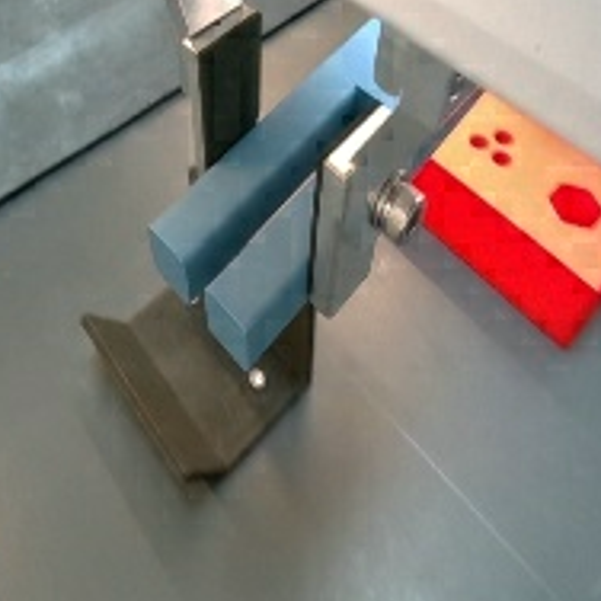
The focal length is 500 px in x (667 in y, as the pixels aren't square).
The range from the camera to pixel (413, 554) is 0.295 meters.
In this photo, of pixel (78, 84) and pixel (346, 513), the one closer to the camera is pixel (346, 513).
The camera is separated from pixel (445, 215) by 0.405 meters.
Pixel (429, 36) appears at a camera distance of 0.075 meters.
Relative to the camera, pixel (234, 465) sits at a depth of 0.318 meters.
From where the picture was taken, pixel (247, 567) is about 0.287 meters away.
